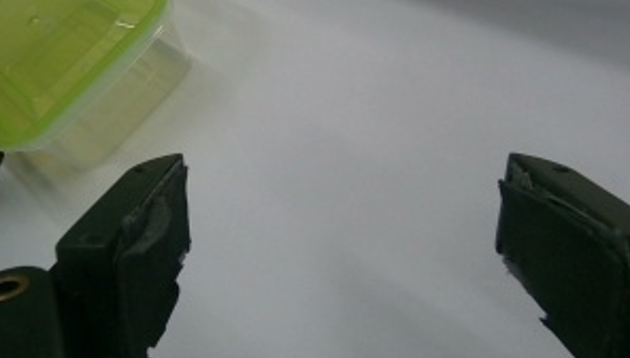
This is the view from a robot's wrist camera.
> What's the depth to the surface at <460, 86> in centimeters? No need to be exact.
21 cm
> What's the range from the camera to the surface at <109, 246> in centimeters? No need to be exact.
7 cm
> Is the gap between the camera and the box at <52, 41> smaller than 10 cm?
no
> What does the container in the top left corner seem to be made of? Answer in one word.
Plastic
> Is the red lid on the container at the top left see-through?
The lid is green, and see-through.
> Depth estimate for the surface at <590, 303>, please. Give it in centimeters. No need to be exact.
8 cm
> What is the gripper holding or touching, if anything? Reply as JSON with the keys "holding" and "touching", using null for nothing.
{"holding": null, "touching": null}
